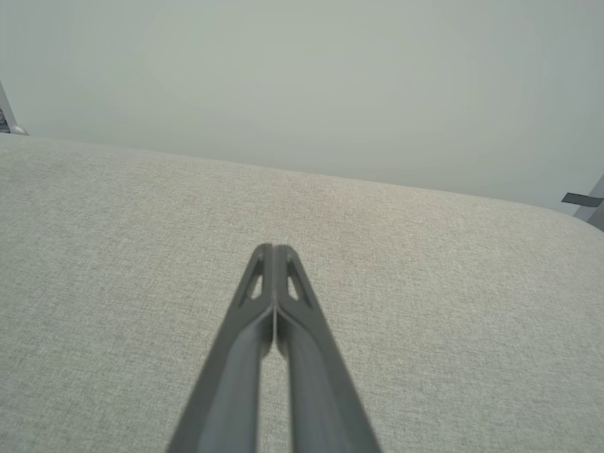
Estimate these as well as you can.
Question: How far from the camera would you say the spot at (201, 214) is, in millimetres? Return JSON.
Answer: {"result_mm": 342}

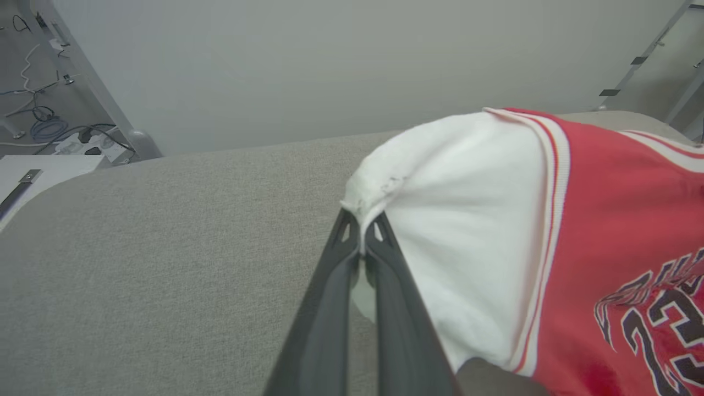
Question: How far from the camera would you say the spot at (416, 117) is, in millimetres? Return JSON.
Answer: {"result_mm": 649}

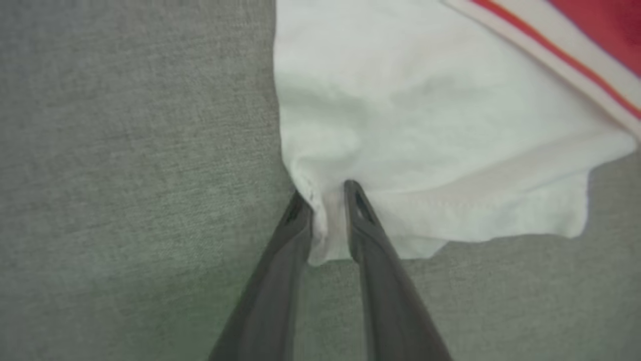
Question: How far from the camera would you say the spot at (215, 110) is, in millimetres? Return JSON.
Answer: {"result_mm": 83}

